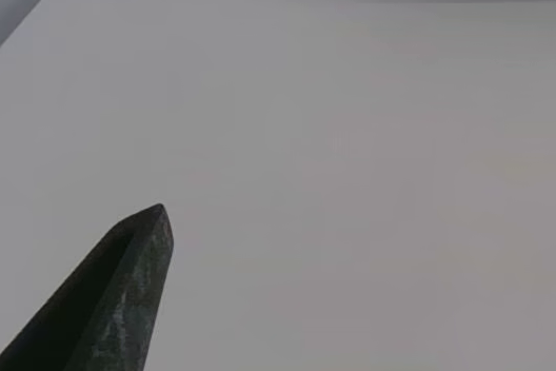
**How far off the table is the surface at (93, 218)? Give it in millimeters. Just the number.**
0

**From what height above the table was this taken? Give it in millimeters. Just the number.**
179

